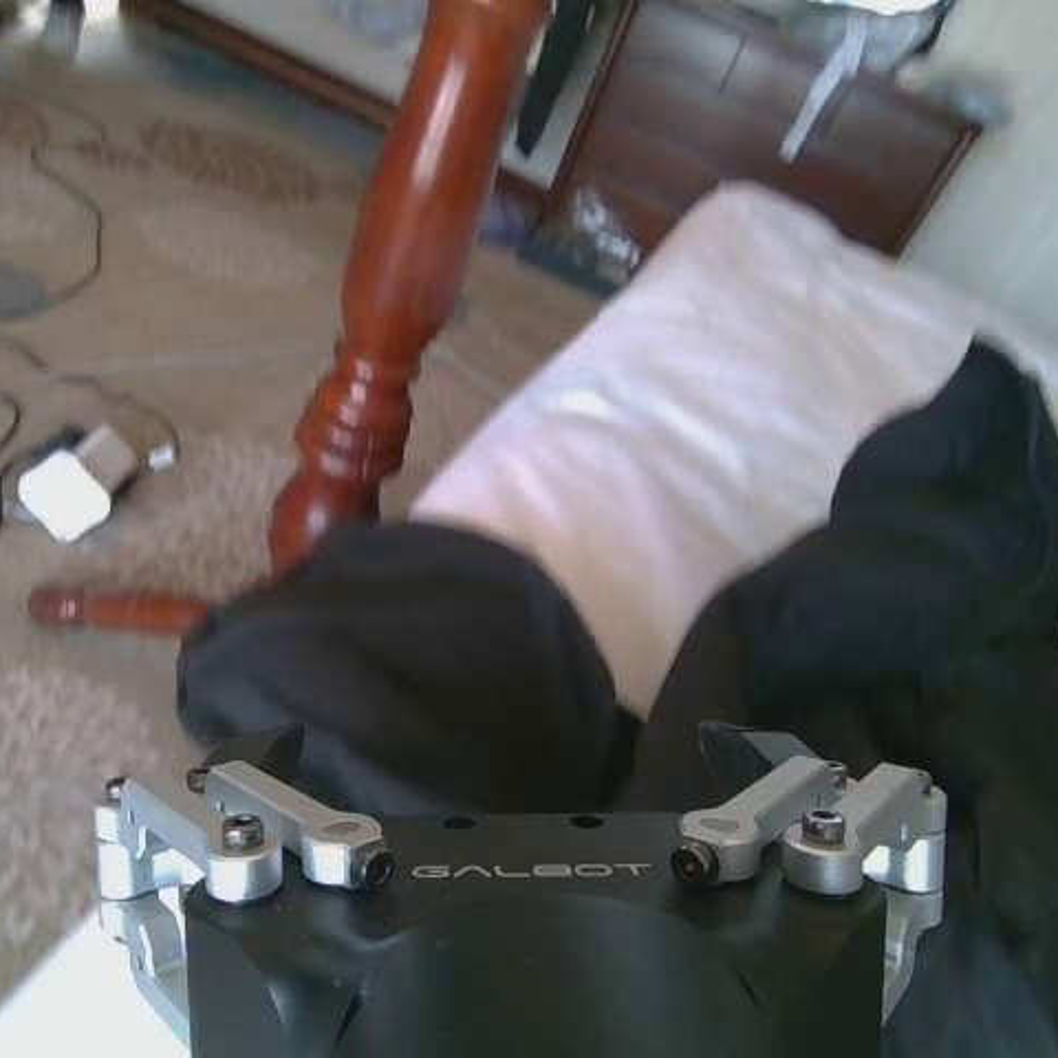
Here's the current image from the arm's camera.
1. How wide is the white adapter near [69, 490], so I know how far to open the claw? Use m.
roughly 0.107 meters
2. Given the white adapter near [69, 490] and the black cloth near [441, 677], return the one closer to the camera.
the black cloth
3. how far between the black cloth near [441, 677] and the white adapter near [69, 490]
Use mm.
roughly 1014 millimeters
